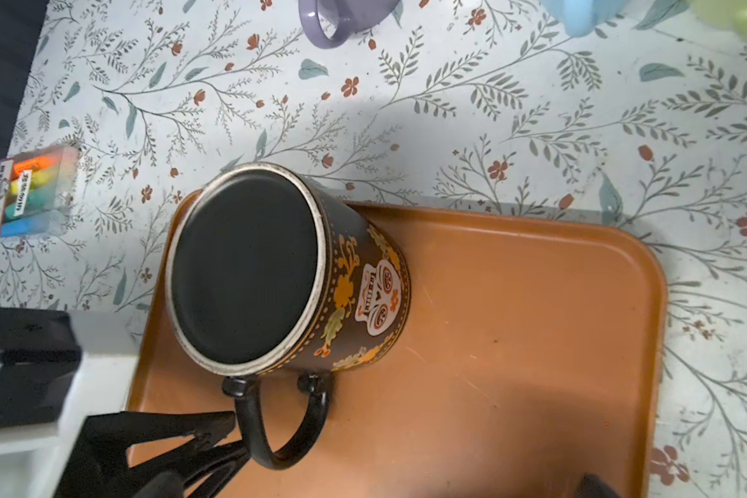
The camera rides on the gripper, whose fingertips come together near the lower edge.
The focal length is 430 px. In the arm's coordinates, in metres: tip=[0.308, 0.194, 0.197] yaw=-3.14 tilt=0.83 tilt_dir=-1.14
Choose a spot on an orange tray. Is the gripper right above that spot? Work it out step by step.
Orange tray: at (551, 344)
Where the gripper would land: (500, 420)
Gap right in the image ≈ 0.032 m
Gap up in the image ≈ 0.041 m
Image right, in the arm's axes = (cos(yaw), sin(yaw)) = (cos(-3.14), sin(-3.14)) = (-1.000, -0.002)
Image up, in the arm's axes = (-sin(yaw), cos(yaw)) = (0.002, -1.000)
Move = gap right × image right + gap up × image up = 0.032 × (-1.000, -0.002) + 0.041 × (0.002, -1.000) = (-0.032, -0.041) m
Target = tip + move = (0.308, 0.194) + (-0.032, -0.041) = (0.276, 0.153) m
Length of the move = √((-0.032)² + (-0.041)²) = 0.052 m
Lined up (within 0.02 m)? 0.052 ≥ 0.02, so no
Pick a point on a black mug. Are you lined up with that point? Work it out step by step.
Black mug: at (292, 270)
Where the gripper would land: (500, 420)
Gap right in the image ≈ -0.075 m
Gap up in the image ≈ 0.070 m
Image right, in the arm's axes = (cos(yaw), sin(yaw)) = (cos(-3.14), sin(-3.14)) = (-1.000, -0.002)
Image up, in the arm's axes = (-sin(yaw), cos(yaw)) = (0.002, -1.000)
Move = gap right × image right + gap up × image up = -0.075 × (-1.000, -0.002) + 0.070 × (0.002, -1.000) = (0.075, -0.070) m
Target = tip + move = (0.308, 0.194) + (0.075, -0.070) = (0.383, 0.124) m
Length of the move = √(0.075² + (-0.070)²) = 0.103 m
Lined up (within 0.02 m)? 0.103 ≥ 0.02, so no
